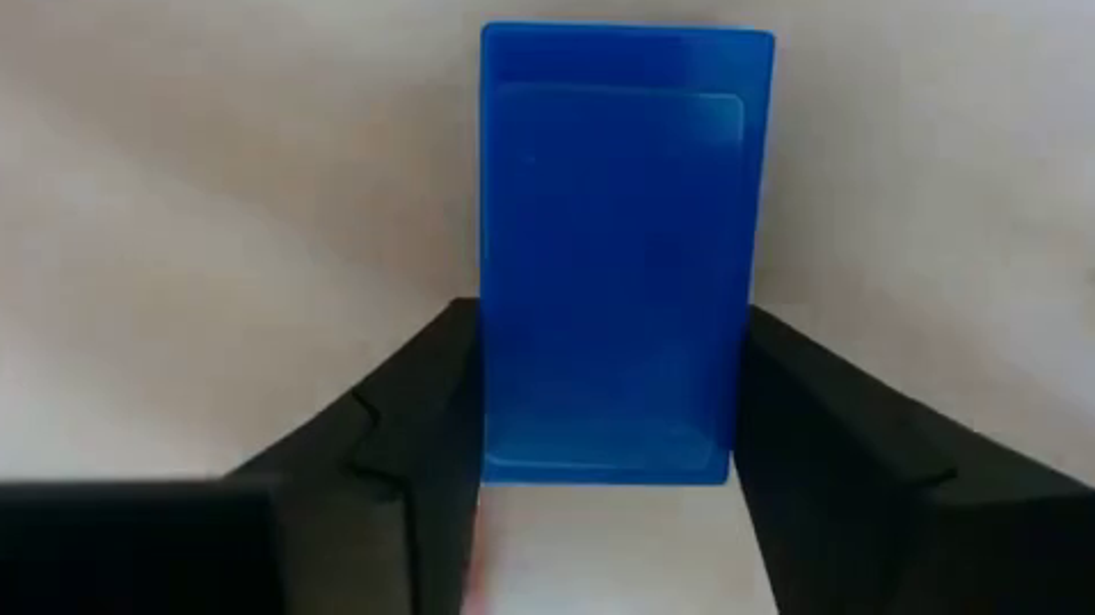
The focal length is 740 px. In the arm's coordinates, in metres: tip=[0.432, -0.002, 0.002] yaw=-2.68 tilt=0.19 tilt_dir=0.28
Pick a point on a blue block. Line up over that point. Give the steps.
Blue block: pixel (622, 108)
Spot straight below the gripper: (607, 333)
Offset right in the image ≈ 0.002 m
Offset up in the image ≈ 0.035 m
Image right, in the arm's axes = (cos(yaw), sin(yaw)) = (cos(-2.68), sin(-2.68)) = (-0.895, -0.445)
Image up, in the arm's axes = (-sin(yaw), cos(yaw)) = (0.445, -0.895)
Move = offset right * image right + offset up * image up = 0.002 * (-0.895, -0.445) + 0.035 * (0.445, -0.895) = (0.014, -0.032) m
Target = tip + move = (0.432, -0.002) + (0.014, -0.032) = (0.446, -0.034) m
Length of the move = sqrt(0.014^2 + (-0.032)^2) = 0.035 m
Lined up already (within 0.02 m)? 0.035 >= 0.02, so no
